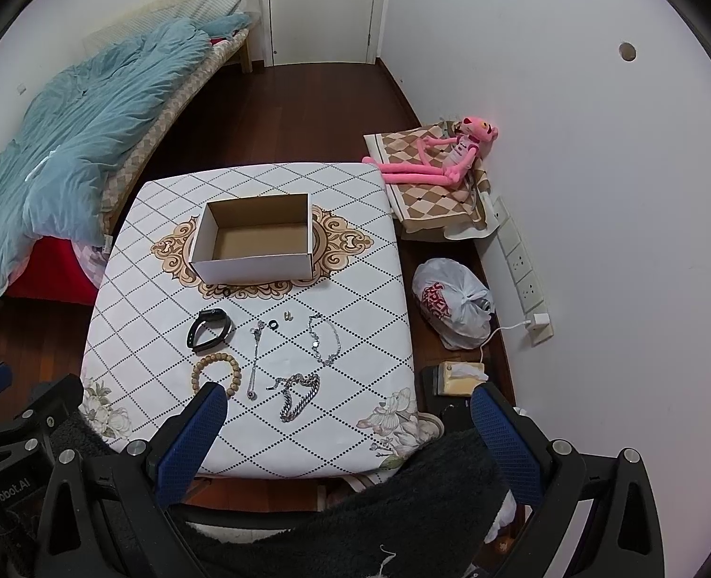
Can you tell me whether the spot at column 465, row 77 or the spot at column 371, row 203 is closer to the camera? Use a full sentence.

Of the spot at column 465, row 77 and the spot at column 371, row 203, the shallower in depth is the spot at column 371, row 203.

Is the distance from the camera to the spot at column 180, row 388 smaller than the distance from the camera to the spot at column 319, row 80? Reply YES or NO.

YES

Which object, the spot at column 535, row 435 or the spot at column 308, row 437, has more distance to the camera? Use a full sentence.

Of the pair the spot at column 535, row 435 and the spot at column 308, row 437, the one farther out is the spot at column 308, row 437.

